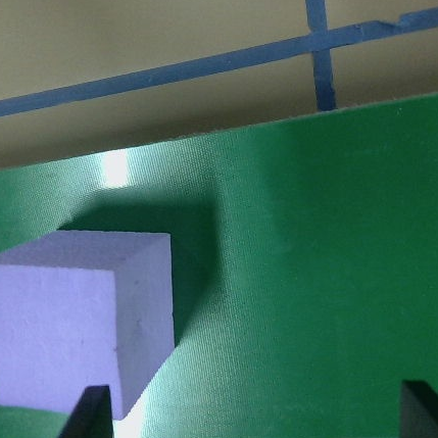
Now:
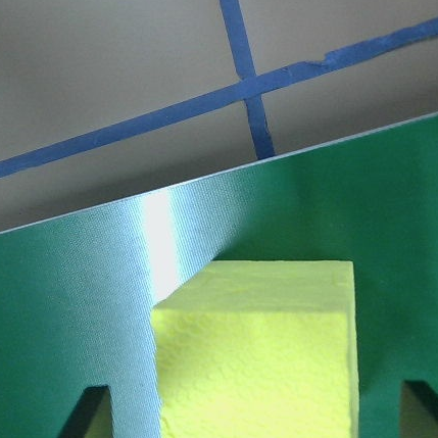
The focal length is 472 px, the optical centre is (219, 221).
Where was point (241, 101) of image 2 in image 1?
[309, 53]
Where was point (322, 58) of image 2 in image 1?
[396, 19]
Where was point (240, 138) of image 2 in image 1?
[304, 90]
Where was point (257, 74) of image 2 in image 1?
[329, 28]
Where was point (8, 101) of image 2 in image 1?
[59, 29]
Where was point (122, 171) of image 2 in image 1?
[176, 112]
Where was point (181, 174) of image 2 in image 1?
[238, 121]
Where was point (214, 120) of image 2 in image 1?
[280, 70]
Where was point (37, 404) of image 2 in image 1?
hidden
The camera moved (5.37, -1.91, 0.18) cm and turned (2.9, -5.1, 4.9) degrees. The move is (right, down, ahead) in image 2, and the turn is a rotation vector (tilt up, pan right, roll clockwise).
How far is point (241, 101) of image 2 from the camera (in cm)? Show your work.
In image 1: (309, 53)
Lens distortion: small
Without the rotation = (309, 53) rotated by (-2.9, 5.1, -4.9) degrees = (338, 68)
Parallax in x = 338 - 241 = 97 px
Pixels from centre = 338 - 219 = 119 px
Depth = (focal length * move right - pixels from centre * move ahead) / parallax = (472 * 5.37 - 119 * 0.18) / 97 = (2534.64 - 21.42) / 97 = 2513.22 / 97 = 25.9 cm
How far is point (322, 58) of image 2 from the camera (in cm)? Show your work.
In image 1: (396, 19)
Lens distortion: small
Without the rotation = (396, 19) rotated by (-2.9, 5.1, -4.9) degrees = (424, 24)
Parallax in x = 424 - 322 = 102 px
Pixels from centre = 424 - 219 = 205 px
Depth = (focal length * move right - pixels from centre * move ahead) / parallax = (472 * 5.37 - 205 * 0.18) / 102 = (2534.64 - 36.9) / 102 = 2497.74 / 102 = 24.5 cm
